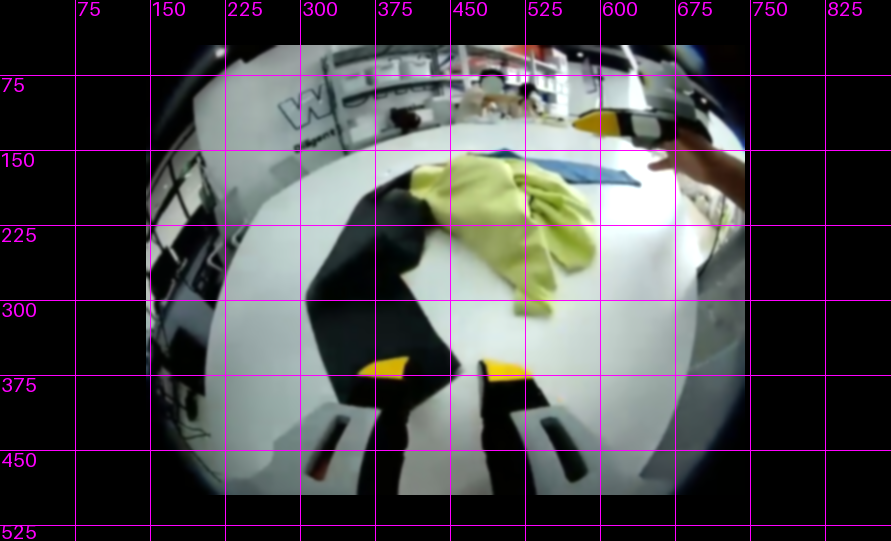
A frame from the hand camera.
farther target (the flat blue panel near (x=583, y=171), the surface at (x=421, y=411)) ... the flat blue panel near (x=583, y=171)
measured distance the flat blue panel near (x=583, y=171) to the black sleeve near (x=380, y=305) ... 0.449 m
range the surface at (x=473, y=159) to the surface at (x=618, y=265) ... 0.191 m
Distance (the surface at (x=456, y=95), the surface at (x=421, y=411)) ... 3.338 m
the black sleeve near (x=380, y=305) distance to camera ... 0.166 m
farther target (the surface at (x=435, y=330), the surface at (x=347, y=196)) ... the surface at (x=347, y=196)
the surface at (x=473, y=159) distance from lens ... 0.193 m
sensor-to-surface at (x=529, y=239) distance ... 0.144 m
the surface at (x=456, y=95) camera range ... 2.171 m
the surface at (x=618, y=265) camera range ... 0.157 m
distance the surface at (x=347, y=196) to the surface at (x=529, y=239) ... 0.365 m
